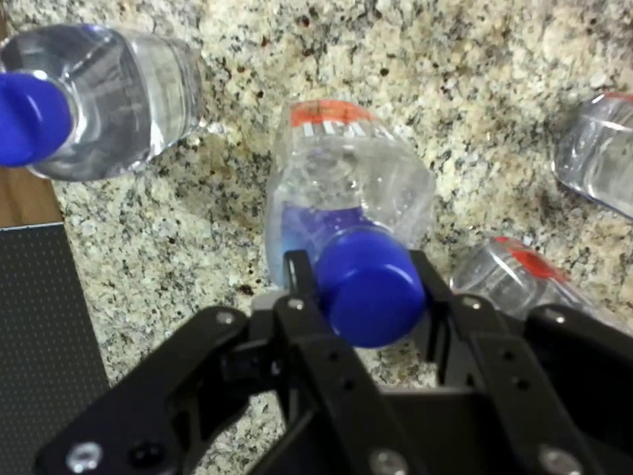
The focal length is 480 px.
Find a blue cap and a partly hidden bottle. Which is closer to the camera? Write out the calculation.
Blue cap: at (14, 114), depth ~ 15.4 cm
Partly hidden bottle: at (621, 160), depth ~ 25.0 cm
Depths: 15.4 < 25.0
Answer: blue cap
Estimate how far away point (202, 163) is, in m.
0.342
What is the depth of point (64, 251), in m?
1.337
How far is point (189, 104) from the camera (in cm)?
27.7
